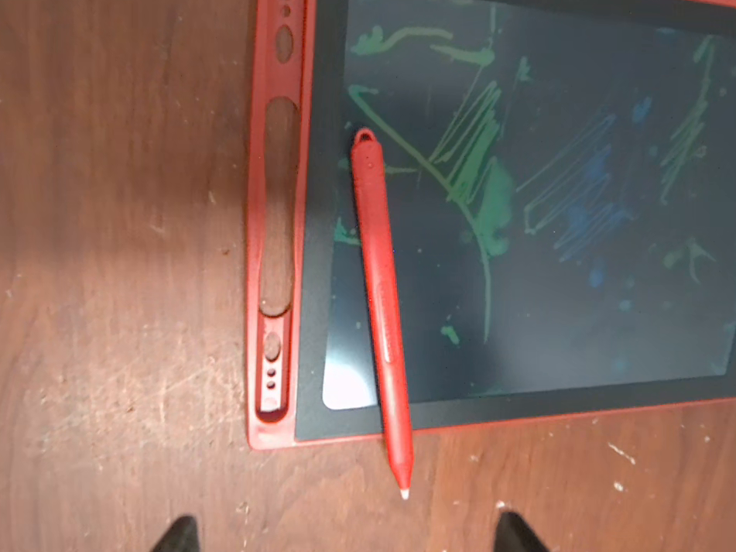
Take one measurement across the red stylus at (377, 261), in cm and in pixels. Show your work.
True size ≈ 11.6 cm
Opposite edges: (363, 129), (404, 495)
Size in pixels = √((404 − 363)² + (495 − 129)²) = 368 px
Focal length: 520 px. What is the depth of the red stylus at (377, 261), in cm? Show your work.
Depth = focal length × true size / size in pixels = 520 × 11.6 / 368 = 16.4 cm
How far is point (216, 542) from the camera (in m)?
0.17
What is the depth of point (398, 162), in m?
0.16
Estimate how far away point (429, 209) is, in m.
0.16
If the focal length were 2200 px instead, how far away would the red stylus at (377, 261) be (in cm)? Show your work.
Depth = focal length × true size / size in pixels = 2200 × 11.6 / 368 = 69.3 cm
